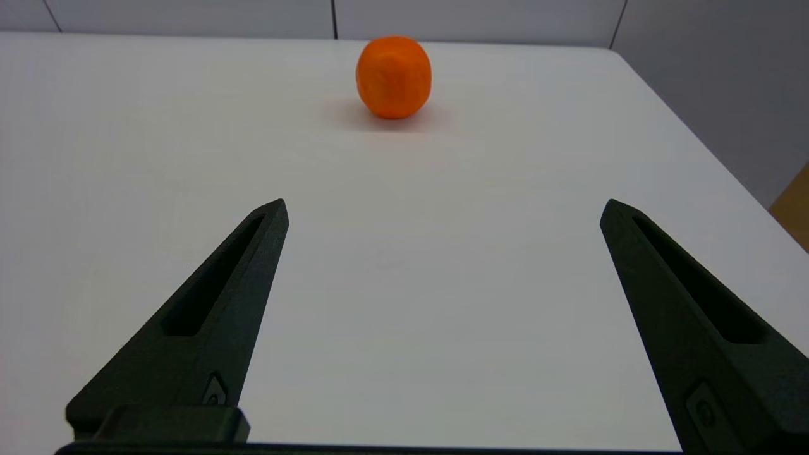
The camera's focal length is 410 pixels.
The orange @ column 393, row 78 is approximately 7.1cm in width.
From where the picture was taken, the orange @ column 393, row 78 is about 36.6cm away.
